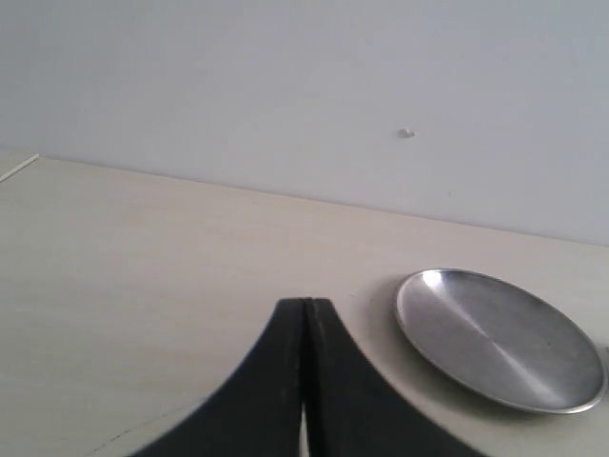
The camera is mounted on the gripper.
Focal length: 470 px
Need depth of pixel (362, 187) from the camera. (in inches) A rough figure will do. 27 inches or so.
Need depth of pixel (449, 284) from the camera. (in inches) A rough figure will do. 21 inches or so.
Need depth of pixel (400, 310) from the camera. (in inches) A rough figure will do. 18 inches or so.
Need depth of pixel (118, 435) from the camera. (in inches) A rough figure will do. 12 inches or so.
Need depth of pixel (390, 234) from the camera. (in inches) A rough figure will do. 25 inches or so.
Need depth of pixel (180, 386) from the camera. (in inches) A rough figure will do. 14 inches or so.
